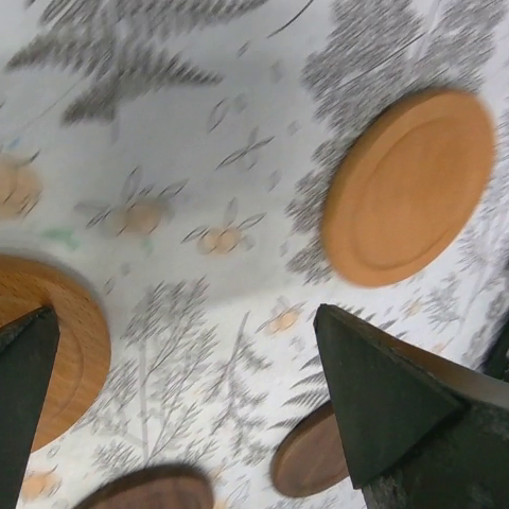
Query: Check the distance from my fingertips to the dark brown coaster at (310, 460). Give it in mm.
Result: ~186 mm
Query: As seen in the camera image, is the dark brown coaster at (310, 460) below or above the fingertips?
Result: below
